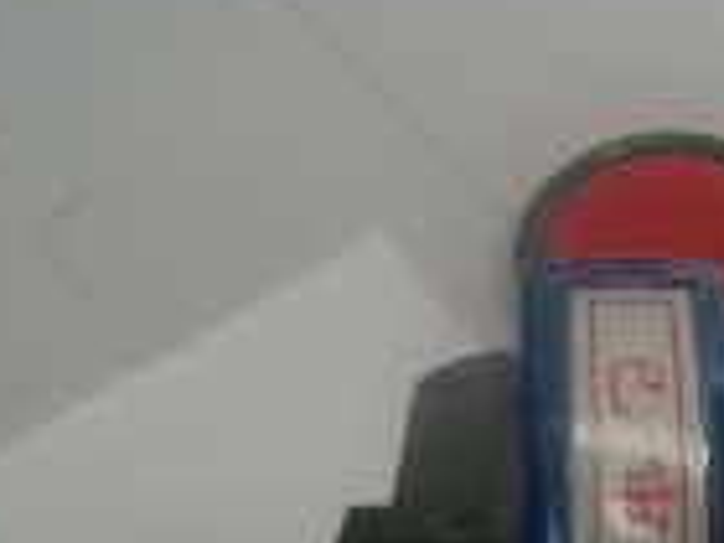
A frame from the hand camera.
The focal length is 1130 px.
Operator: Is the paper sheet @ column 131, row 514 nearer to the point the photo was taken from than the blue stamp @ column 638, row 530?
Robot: Nope.
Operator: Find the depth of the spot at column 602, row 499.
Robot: Around 8.6 centimeters.
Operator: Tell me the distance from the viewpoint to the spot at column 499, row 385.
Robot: Around 10.4 centimeters.
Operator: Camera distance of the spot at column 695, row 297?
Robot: Around 9.7 centimeters.
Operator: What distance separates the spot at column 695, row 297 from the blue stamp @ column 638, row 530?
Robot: Around 2.3 centimeters.
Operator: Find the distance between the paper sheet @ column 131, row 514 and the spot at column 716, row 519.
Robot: Around 17.8 centimeters.
